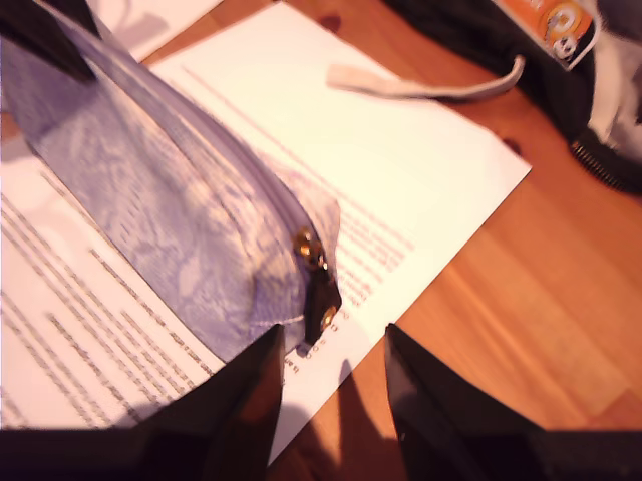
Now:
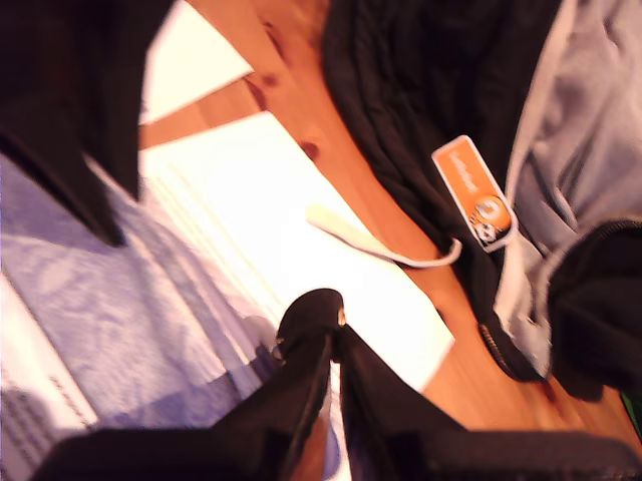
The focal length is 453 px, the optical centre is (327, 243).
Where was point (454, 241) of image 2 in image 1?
[514, 59]
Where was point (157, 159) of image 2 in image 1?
[170, 66]
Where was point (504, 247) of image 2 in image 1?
[591, 55]
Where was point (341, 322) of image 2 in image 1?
moved
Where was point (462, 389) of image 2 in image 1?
[549, 214]
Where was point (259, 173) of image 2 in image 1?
[274, 55]
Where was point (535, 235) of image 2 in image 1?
[637, 31]
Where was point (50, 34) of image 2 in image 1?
out of view
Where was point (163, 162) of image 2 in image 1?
[176, 68]
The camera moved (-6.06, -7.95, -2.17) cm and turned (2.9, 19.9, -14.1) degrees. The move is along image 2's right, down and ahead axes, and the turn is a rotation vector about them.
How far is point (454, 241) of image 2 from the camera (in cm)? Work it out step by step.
Match in image 1: (514, 59)
Lens distortion: small
Without the rotation = (514, 59) rotated by (-2.9, -19.9, 14.1) degrees = (378, 127)
Parallax in y = 127 - 241 = -114 px
Pixels from centre = 127 - 243 = -116 px
Depth = (focal length * move down - pixels from centre * move ahead) / parallax = (453 * (-7.95) - (-116) * (-2.17)) / (-114) = (-3601.35 - 251.72) / (-114) = -3853.07 / (-114) = 33.8 cm
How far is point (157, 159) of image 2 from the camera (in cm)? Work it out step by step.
Match in image 1: (170, 66)
Lens distortion: small
Without the rotation = (170, 66) rotated by (-2.9, -19.9, 14.1) degrees = (28, 2)
Parallax in y = 2 - 159 = -157 px
Pixels from centre = 2 - 243 = -241 px
Depth = (focal length * move down - pixels from centre * move ahead) / parallax = (453 * (-7.95) - (-241) * (-2.17)) / (-157) = (-3601.35 - 522.97) / (-157) = -4124.32 / (-157) = 26.3 cm
